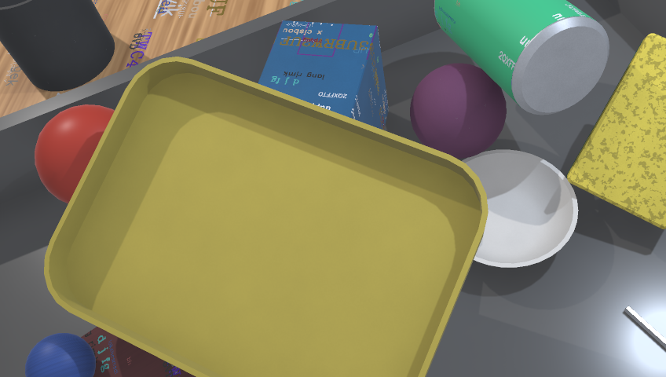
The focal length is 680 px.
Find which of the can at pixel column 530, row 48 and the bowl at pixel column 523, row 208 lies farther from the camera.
The bowl

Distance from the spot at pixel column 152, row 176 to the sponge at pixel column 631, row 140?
30.2 cm

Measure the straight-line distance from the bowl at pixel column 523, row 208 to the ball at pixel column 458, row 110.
8.9 cm

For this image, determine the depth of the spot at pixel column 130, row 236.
41.2 cm

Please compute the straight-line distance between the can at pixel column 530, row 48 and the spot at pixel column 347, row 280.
17.1 cm

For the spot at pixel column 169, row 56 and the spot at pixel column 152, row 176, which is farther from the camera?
The spot at pixel column 169, row 56

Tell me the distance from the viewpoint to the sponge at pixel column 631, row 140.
43.4 cm

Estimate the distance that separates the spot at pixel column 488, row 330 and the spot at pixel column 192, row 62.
25.0 cm

